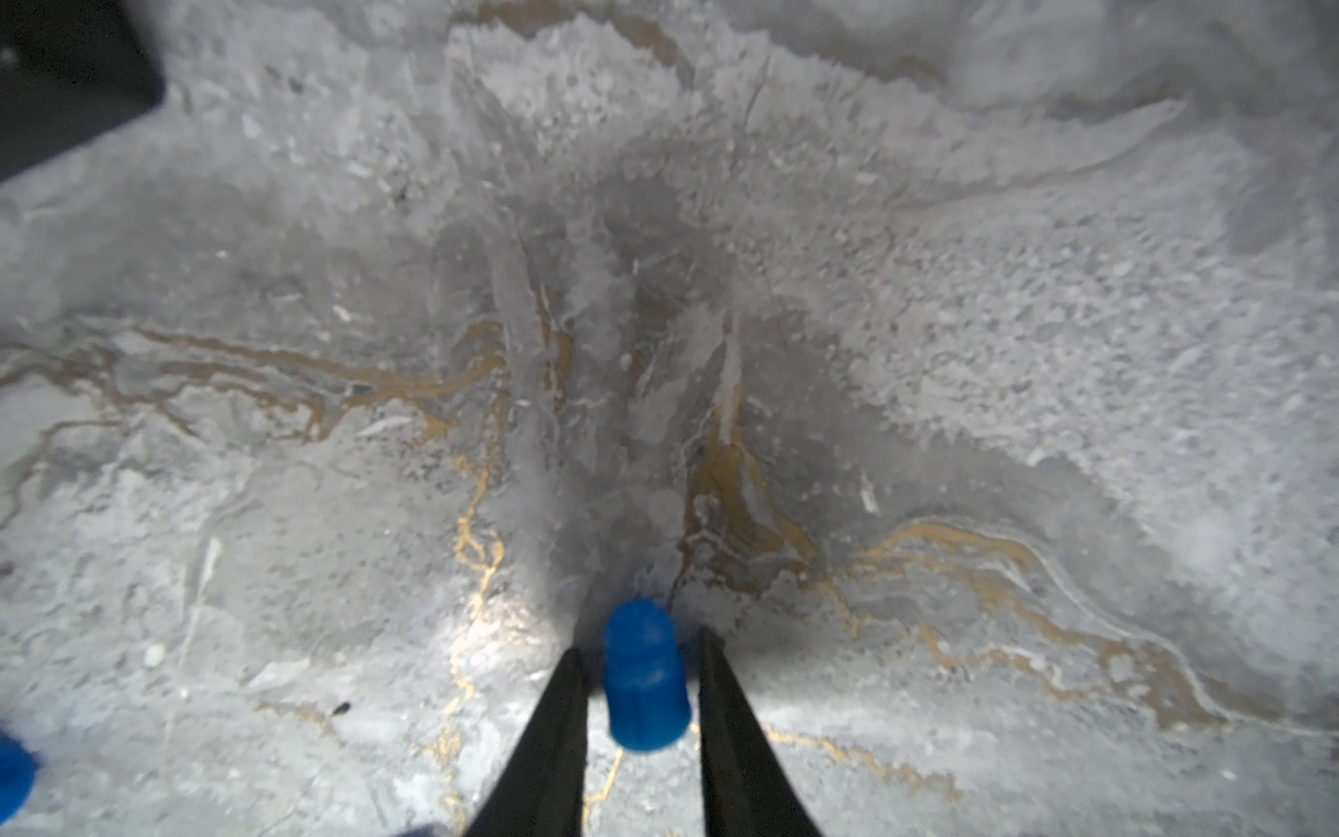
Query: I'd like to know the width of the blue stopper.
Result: 0.6 inches
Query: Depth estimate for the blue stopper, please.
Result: 3.3 inches
